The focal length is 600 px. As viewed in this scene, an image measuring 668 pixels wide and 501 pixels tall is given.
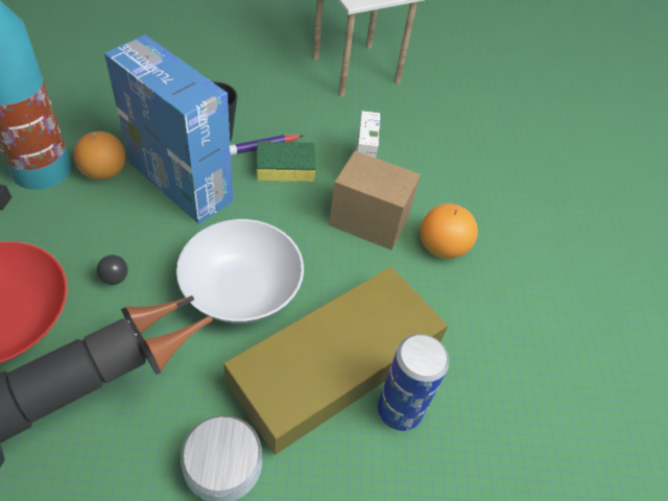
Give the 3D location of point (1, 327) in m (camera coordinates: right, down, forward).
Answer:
(-0.410, 0.095, 0.718)

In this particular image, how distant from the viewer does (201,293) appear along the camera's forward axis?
2.518ft

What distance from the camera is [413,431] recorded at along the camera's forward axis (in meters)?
0.69

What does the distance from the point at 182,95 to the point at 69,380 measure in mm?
354

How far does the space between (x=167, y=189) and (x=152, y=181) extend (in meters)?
0.04

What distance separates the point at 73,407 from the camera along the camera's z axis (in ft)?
2.20

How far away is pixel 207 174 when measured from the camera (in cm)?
79.9

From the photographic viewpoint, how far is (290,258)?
0.79 meters

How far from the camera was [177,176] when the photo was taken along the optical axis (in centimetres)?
81.2

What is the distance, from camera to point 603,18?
1.30 m

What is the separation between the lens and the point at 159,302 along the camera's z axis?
768mm

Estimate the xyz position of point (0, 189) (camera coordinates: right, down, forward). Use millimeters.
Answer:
(-472, -86, 825)

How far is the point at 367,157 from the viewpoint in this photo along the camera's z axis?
0.84m

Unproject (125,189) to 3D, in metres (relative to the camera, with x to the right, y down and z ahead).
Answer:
(-0.311, -0.091, 0.883)

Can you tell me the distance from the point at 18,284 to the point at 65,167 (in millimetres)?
206

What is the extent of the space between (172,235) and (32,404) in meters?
0.32
